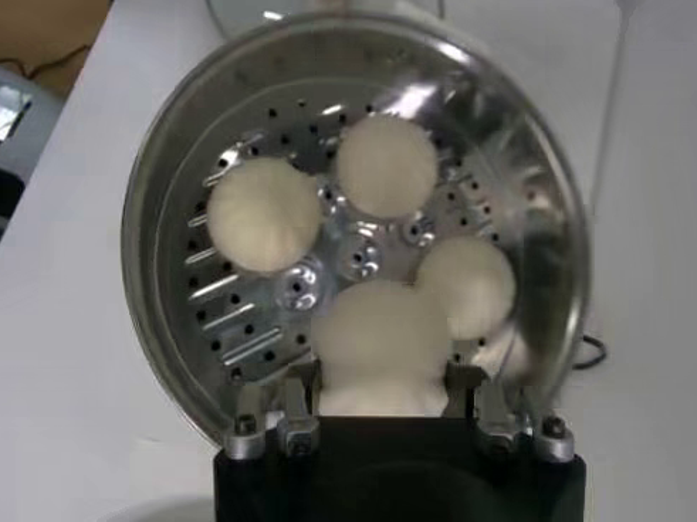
1. Where along the depth axis is the steamer at column 149, row 254, counting from the camera? (Unit: cm) Round it. Number only.
29
2. If I'm looking through this camera, how far away is the others at column 264, row 213? (Unit: cm) Round it. Number only.
29
3. I want to know how far the point at column 48, row 474 is from the camera. (Unit: cm) Round it. Number only.
41
4. need distance the point at column 646, row 256 to the point at column 46, row 443
(Unit: cm) Round it. Number only.
66
5. quick q: the point at column 598, row 393 under 70 cm from the cam? Yes or no?
Yes.
6. From where this photo was taken, how far away is the point at column 46, row 443? (Unit: cm) Round it. Number only.
41
7. How much further away from here is the point at column 646, row 256 than the point at column 489, row 132? (Unit: cm) Round it. Number only.
19
8. Give me the range from the camera to the point at column 443, row 248. (Unit: cm) Round it. Number only.
34
